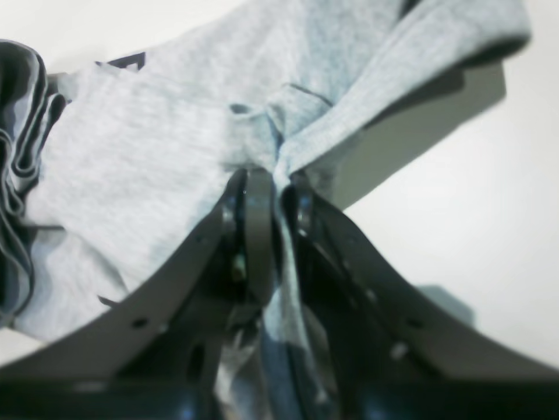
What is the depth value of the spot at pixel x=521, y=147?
11.1 centimetres
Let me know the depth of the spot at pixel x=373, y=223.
13.4 centimetres
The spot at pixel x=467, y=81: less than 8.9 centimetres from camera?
no
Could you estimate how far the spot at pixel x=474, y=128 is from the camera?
11.9 centimetres
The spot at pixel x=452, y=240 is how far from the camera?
12.0 centimetres
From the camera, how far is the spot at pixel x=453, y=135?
12.2 centimetres
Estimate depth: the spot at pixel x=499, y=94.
11.6 centimetres
